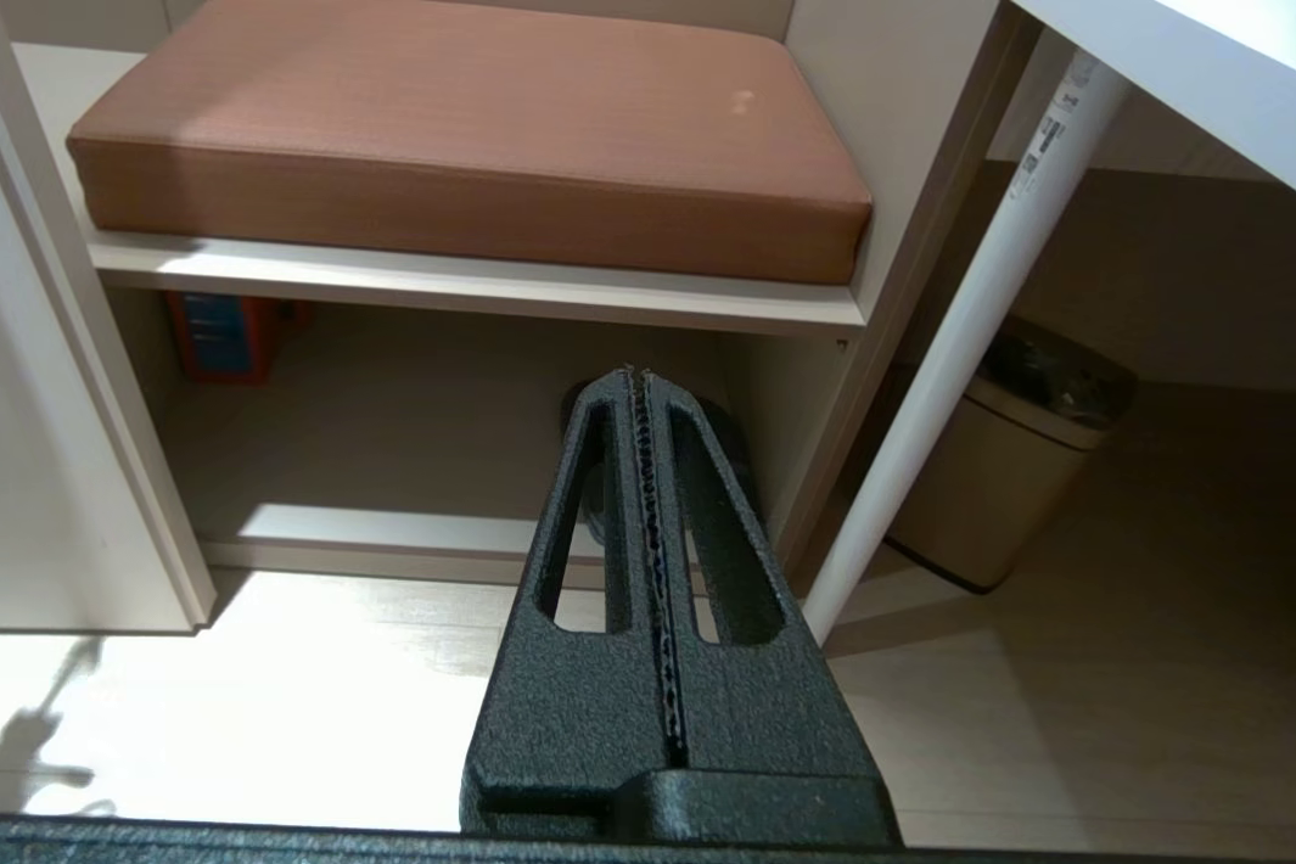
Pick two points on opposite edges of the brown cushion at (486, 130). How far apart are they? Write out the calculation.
Real size ≈ 65.5 cm
Opposite edges: (99, 102), (848, 158)
Apparent size = sqrt((848 - 99)^2 + (158 - 102)^2) = 751 px
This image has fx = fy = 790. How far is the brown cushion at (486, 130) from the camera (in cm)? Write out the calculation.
Distance from the camera = focal length * real size / apparent size = 790 * 65.5 / 751 = 68.9 cm
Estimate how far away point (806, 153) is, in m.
0.710
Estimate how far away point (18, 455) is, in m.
0.681
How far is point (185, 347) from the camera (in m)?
1.049
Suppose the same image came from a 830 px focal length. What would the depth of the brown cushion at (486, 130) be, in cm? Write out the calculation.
Distance from the camera = focal length * real size / apparent size = 830 * 65.5 / 751 = 72.4 cm
